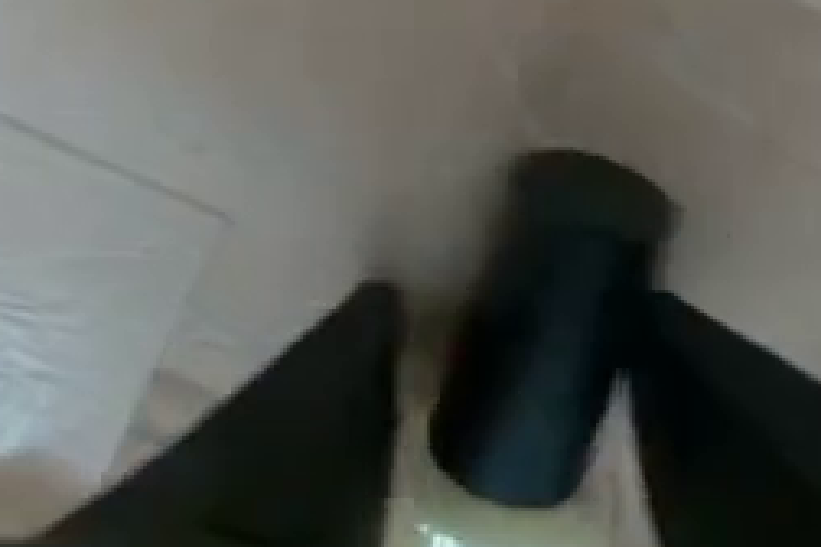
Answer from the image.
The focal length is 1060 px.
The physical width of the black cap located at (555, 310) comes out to 0.014m.
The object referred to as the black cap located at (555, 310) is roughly 0.034m long.
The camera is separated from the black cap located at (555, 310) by 0.097m.
